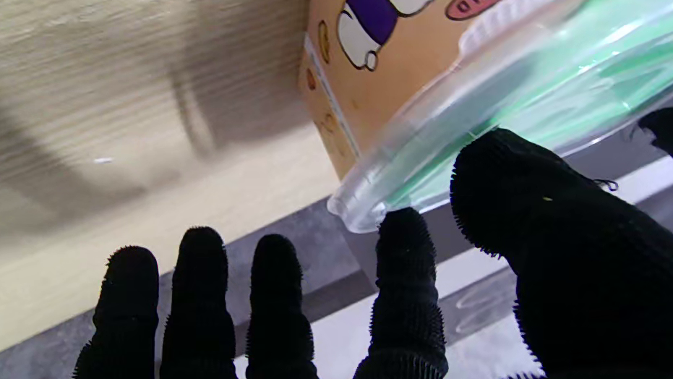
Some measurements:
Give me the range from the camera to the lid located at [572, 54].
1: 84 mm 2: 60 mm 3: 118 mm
1

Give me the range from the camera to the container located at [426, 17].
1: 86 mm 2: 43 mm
1

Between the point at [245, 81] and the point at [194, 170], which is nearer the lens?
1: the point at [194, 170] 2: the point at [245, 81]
2

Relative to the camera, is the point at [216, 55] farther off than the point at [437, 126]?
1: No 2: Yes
2

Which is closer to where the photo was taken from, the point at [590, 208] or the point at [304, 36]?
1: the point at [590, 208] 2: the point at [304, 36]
1

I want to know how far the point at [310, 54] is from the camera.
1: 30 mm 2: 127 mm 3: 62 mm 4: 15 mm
2

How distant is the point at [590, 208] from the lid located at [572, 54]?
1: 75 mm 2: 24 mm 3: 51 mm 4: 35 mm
4

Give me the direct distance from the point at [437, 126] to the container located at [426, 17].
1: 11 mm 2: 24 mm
2

